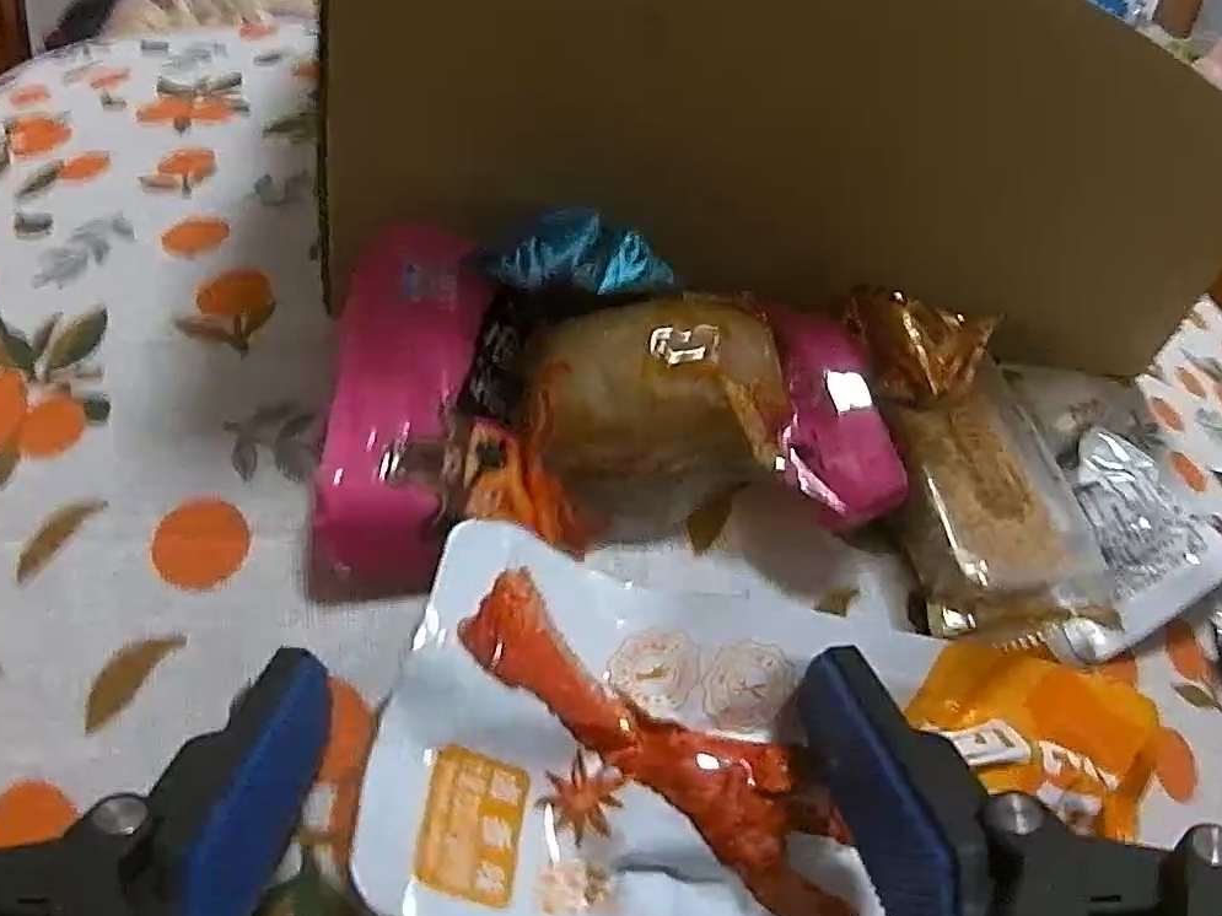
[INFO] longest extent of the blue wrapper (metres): 0.035
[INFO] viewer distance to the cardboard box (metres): 0.135
